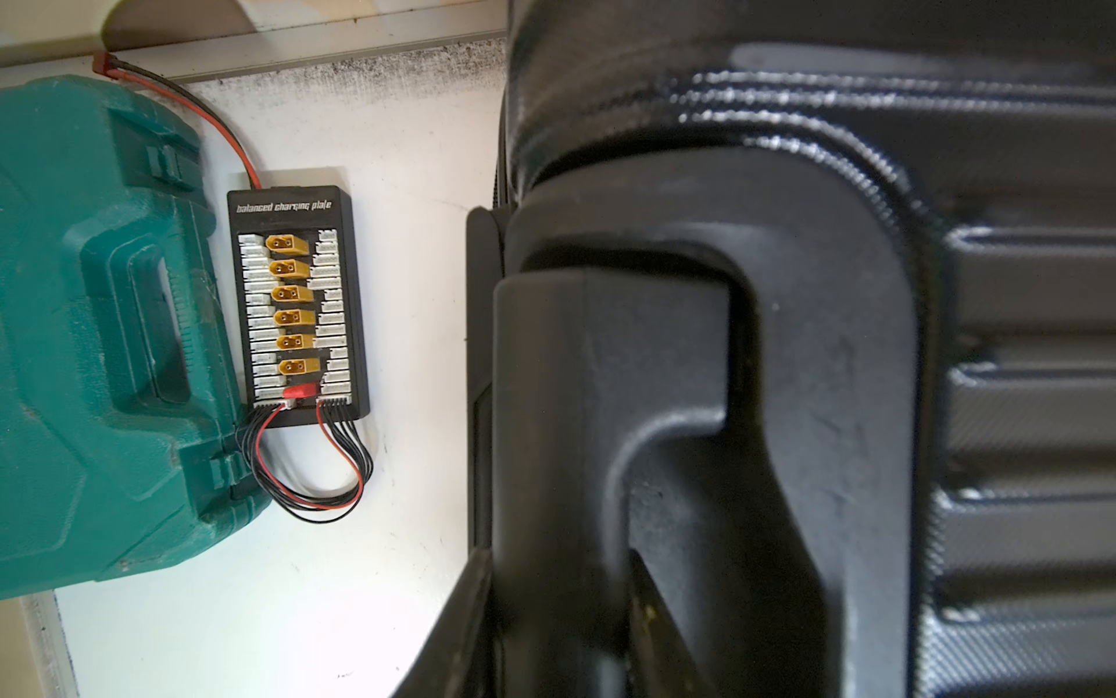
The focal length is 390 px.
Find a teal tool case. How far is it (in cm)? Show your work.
Pixel: (125, 478)
Edge pixels: (133, 93), (133, 572)
Span in the image = 572 - 93 = 479 px
True span: about 23.3 cm
Distance = focal length * true span / span in the image = 390 * 23.3 / 479 = 19.0 cm
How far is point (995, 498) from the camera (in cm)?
7.2
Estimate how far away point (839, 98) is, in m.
0.06
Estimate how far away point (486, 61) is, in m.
0.26
